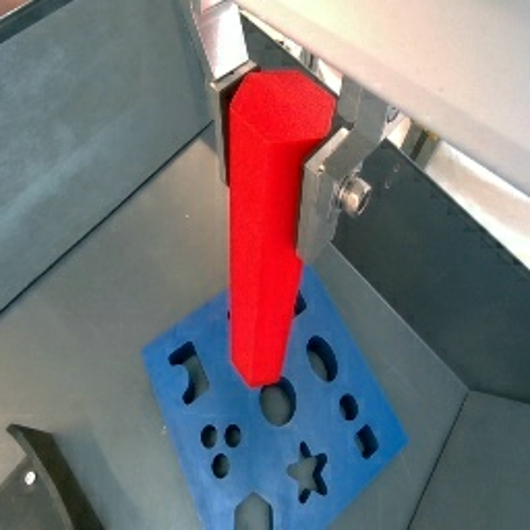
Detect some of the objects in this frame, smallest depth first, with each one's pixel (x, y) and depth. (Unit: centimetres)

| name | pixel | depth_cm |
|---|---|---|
| black curved plastic part | [59, 495] | 32.5 |
| blue shape sorting board | [305, 446] | 36.5 |

